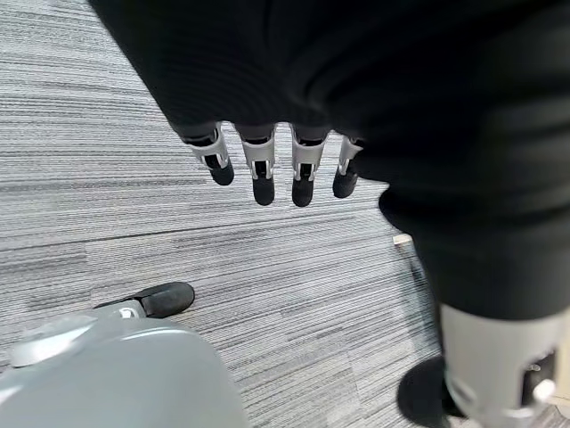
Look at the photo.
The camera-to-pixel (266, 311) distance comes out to 58.8 cm.
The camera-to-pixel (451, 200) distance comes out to 6.1 cm.
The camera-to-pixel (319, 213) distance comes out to 68.0 cm.
